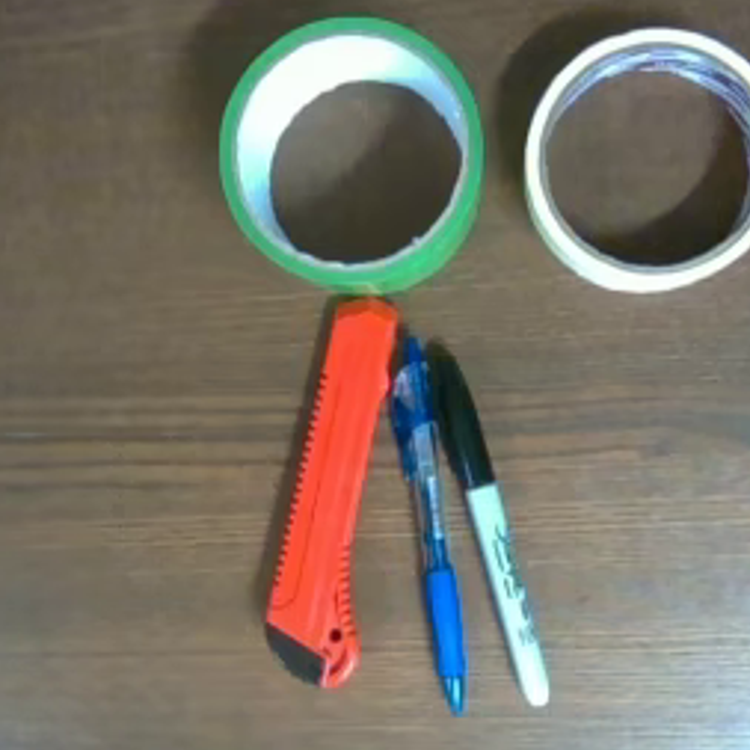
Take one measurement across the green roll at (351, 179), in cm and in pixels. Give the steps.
True size ~ 9.2 cm
Endpoints: (351, 19), (351, 291)
Size in the image = 291 - 19 = 272 px
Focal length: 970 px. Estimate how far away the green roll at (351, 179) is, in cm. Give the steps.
Depth = focal length * true size / size in the image = 970 * 9.2 / 272 = 32.8 cm
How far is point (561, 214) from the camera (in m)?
0.369
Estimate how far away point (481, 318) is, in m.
0.373
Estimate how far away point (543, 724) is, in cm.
37.3
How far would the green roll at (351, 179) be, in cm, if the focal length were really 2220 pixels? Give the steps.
Depth = focal length * true size / size in the image = 2220 * 9.2 / 272 = 75.1 cm
